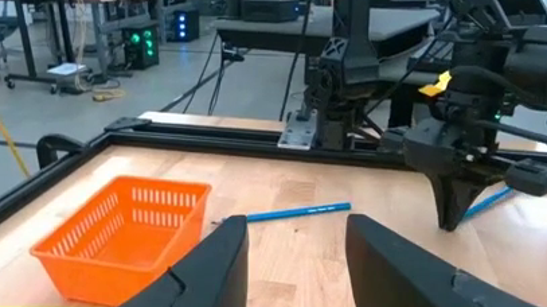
If the gripper travels 200 mm the way it's pointing, do its fingertips pass the point level with the orange tray seen at (128, 236)?
a. Yes
b. No
b.

If the gripper heads right from where it is now, is it moving away from the orange tray seen at (128, 236)?
a. No
b. Yes
b.

